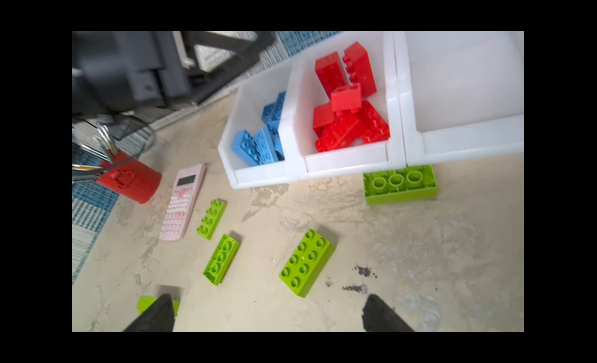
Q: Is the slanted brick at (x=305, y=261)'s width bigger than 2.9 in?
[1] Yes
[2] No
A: 2
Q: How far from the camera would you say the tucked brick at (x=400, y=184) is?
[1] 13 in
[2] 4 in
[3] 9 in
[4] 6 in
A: 3
